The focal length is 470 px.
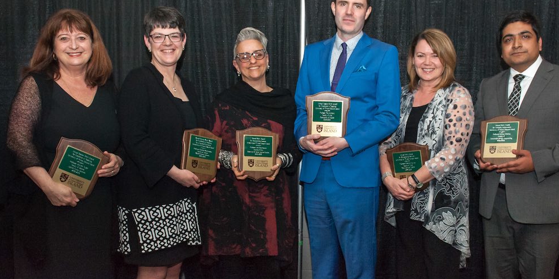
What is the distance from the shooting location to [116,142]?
239 cm

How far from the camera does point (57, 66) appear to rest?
7.66 ft

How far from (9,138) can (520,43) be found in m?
2.53

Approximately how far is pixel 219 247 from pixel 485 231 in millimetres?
1465

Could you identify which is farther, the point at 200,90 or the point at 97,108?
the point at 200,90

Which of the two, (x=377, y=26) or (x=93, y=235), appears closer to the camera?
(x=93, y=235)

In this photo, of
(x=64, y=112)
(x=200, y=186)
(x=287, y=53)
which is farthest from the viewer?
(x=287, y=53)

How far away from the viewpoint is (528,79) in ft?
7.98

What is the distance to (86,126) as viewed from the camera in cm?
226

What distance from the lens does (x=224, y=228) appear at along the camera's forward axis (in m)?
2.57

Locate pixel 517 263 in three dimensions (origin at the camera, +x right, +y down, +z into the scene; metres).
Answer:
(1.28, 0.67, 2.49)

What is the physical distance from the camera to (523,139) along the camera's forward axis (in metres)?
2.32

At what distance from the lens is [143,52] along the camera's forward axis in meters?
3.31

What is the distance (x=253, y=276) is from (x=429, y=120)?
51.8 inches

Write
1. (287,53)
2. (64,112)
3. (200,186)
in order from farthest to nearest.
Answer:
(287,53), (200,186), (64,112)

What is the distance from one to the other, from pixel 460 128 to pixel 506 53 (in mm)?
548

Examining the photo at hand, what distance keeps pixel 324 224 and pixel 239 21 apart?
60.4 inches

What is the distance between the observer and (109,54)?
3.32 metres

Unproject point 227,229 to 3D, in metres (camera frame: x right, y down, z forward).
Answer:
(-0.28, 0.49, 2.57)

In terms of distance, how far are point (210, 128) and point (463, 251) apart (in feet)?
4.86

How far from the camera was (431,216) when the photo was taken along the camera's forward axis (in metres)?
2.37

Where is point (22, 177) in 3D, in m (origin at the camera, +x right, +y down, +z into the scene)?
(-1.21, 0.18, 2.27)

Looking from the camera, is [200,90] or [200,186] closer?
[200,186]
